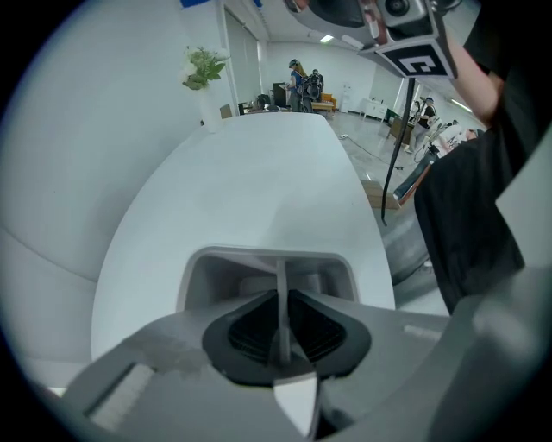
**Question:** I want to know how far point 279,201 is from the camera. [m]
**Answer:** 0.227 metres

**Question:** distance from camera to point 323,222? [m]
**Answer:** 0.201 metres

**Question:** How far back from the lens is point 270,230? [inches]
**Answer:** 7.8 inches

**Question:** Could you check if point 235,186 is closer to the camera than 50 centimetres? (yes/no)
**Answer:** Yes

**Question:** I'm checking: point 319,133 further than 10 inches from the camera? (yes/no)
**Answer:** Yes

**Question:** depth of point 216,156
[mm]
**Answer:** 326 millimetres

